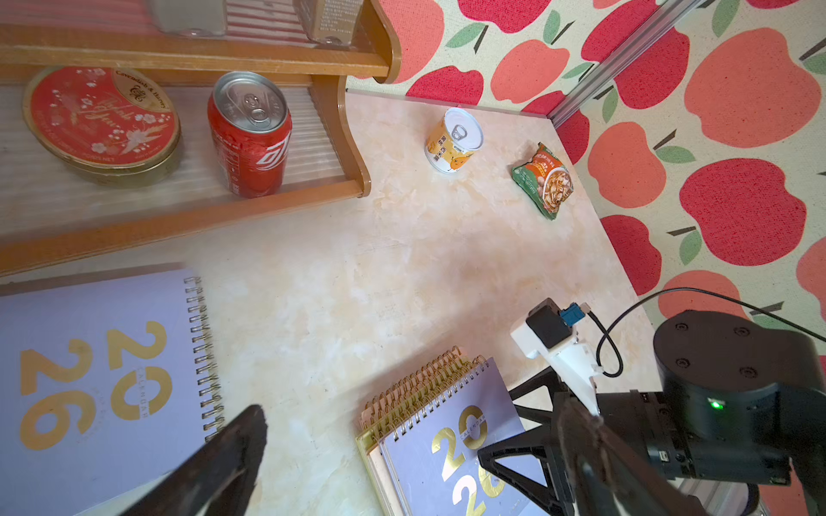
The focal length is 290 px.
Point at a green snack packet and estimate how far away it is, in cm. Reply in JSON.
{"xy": [543, 178], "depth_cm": 55.7}
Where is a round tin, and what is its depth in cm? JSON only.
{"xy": [454, 140], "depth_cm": 43.2}
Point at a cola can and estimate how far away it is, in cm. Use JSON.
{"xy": [251, 121], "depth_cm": 23.1}
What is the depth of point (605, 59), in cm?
64.6
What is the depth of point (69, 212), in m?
0.25
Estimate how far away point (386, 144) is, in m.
0.45
